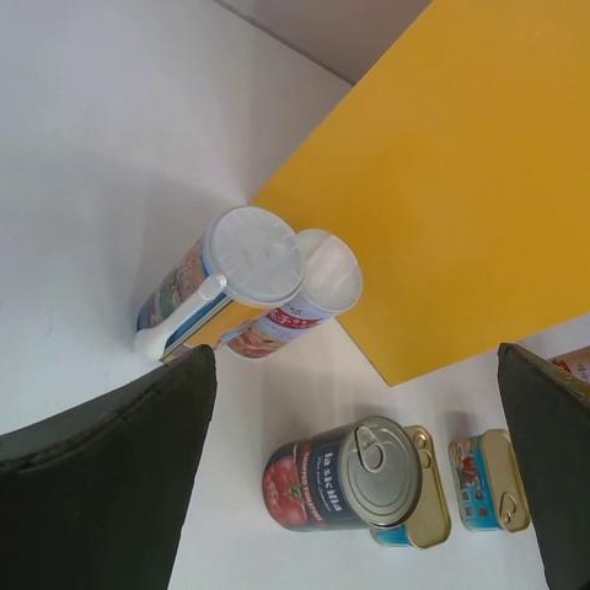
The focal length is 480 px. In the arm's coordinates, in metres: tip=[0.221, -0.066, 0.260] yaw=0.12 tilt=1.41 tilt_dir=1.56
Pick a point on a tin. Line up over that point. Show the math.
Tin: at (352, 476)
Going straight down, the gripper lands at: (130, 464)
Error right in the image ≈ 0.114 m
Error up in the image ≈ -0.010 m
Image right, in the arm's axes = (cos(yaw), sin(yaw)) = (cos(0.12), sin(0.12)) = (0.993, 0.120)
Image up, in the arm's axes = (-sin(yaw), cos(yaw)) = (-0.120, 0.993)
Move = error right × image right + error up × image up = 0.114 × (0.993, 0.120) + (-0.010) × (-0.120, 0.993) = (0.114, 0.004) m
Target = tip + move = (0.221, -0.066) + (0.114, 0.004) = (0.335, -0.062) m
Distance to move = √(0.114² + 0.004²) = 0.114 m
Lined up already (within 0.02 m)? 0.114 ≥ 0.02, so no
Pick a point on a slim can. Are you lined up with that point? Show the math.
Slim can: at (330, 291)
Going straight down, the gripper lands at: (130, 464)
Error right in the image ≈ 0.082 m
Error up in the image ≈ 0.111 m
Image right, in the arm's axes = (cos(yaw), sin(yaw)) = (cos(0.12), sin(0.12)) = (0.993, 0.120)
Image up, in the arm's axes = (-sin(yaw), cos(yaw)) = (-0.120, 0.993)
Move = error right × image right + error up × image up = 0.082 × (0.993, 0.120) + 0.111 × (-0.120, 0.993) = (0.068, 0.120) m
Target = tip + move = (0.221, -0.066) + (0.068, 0.120) = (0.289, 0.054) m
Distance to move = √(0.068² + 0.120²) = 0.138 m
Lined up (within 0.02 m)? 0.138 ≥ 0.02, so no
